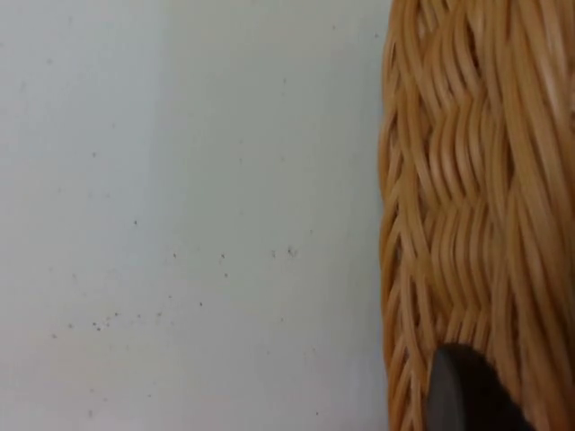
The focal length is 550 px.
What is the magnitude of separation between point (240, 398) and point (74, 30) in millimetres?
109

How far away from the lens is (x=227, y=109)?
0.163 meters

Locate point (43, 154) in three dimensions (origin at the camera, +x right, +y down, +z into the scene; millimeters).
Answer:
(-60, -17, 136)

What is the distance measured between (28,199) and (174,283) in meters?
0.042

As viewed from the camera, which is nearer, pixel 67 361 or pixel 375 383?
pixel 67 361

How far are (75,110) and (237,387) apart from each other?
0.088 metres

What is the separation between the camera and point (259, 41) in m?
0.169

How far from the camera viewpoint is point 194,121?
15.7 cm

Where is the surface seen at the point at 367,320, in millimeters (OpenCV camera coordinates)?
(26, 32, 185)

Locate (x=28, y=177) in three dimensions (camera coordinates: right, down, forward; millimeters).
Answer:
(-63, -12, 134)

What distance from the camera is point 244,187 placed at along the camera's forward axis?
0.164m

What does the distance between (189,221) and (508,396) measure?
9.4cm

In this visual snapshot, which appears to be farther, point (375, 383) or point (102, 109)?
point (375, 383)

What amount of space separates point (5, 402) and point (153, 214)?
56 mm

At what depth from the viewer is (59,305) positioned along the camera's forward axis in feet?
0.447

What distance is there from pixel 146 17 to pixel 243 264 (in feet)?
0.242

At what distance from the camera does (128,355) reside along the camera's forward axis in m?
0.144

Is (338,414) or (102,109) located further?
(338,414)

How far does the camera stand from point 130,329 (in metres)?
0.145

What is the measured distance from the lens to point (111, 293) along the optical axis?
14.3 cm

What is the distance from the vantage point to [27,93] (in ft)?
0.442
